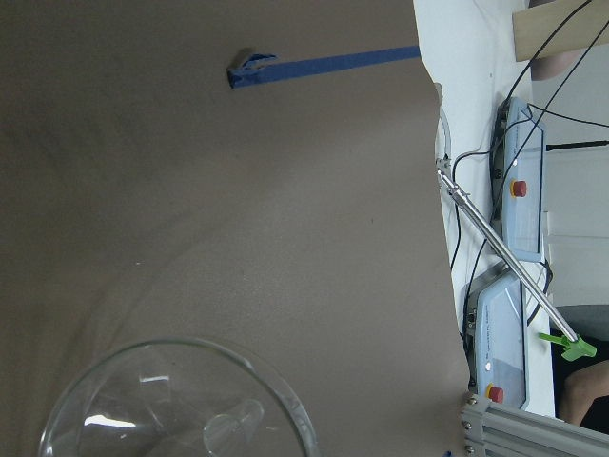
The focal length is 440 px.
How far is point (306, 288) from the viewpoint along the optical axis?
30.0cm

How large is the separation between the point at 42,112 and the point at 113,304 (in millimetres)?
87

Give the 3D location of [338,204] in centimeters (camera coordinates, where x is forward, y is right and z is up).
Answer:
(32.1, 2.5, 1.9)

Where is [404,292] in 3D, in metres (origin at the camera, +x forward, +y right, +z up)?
(0.393, 0.089, -0.055)

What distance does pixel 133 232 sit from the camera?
20.9cm

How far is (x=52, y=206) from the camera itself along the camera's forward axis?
0.183 meters

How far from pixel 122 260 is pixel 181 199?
0.043m

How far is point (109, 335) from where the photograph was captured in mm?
203

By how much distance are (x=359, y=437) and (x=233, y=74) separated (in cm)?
28.3

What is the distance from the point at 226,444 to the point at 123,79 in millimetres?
196

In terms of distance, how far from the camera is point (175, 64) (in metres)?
0.223

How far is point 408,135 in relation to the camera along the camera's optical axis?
388 mm

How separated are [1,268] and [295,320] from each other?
171mm

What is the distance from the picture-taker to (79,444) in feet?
0.634

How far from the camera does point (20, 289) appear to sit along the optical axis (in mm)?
176

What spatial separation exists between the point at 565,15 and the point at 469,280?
1.717ft

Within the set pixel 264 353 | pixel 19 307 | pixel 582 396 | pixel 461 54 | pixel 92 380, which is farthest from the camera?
pixel 582 396

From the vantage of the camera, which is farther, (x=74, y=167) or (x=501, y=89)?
(x=501, y=89)

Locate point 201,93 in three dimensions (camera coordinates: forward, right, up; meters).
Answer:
(0.234, -0.055, 0.072)

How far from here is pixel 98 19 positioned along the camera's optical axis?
19.5cm

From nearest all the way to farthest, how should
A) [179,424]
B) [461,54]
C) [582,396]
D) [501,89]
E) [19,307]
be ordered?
1. [19,307]
2. [179,424]
3. [461,54]
4. [501,89]
5. [582,396]

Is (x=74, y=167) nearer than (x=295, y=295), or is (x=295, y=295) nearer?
(x=74, y=167)

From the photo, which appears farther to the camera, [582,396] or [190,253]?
[582,396]
